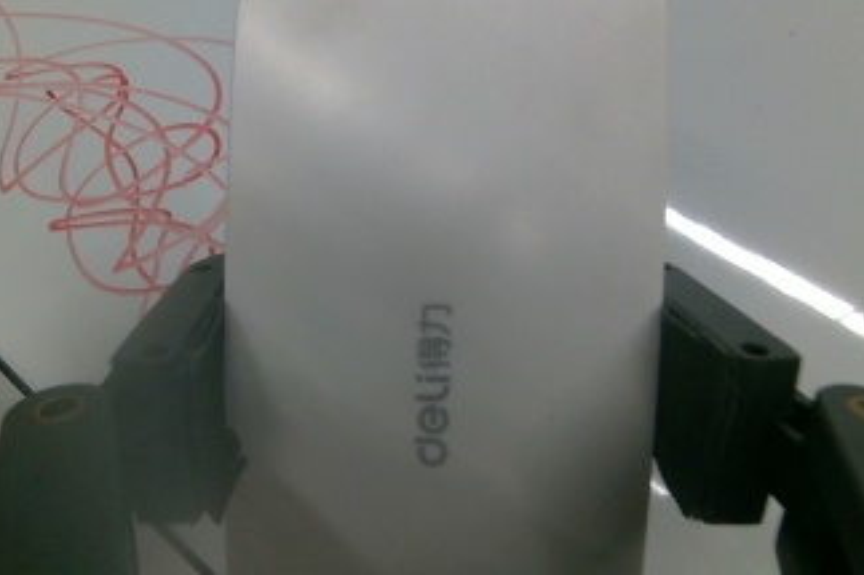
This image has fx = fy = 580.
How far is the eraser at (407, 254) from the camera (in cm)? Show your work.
True span ≈ 5.9 cm
Edges: (228, 254), (662, 254)
Span in pixels = 662 - 228 = 434 px
Distance from the camera = focal length * true span / span in pixels = 580 * 5.9 / 434 = 7.9 cm
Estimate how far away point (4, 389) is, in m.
0.204
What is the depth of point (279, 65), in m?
0.079
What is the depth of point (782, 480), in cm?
6.6
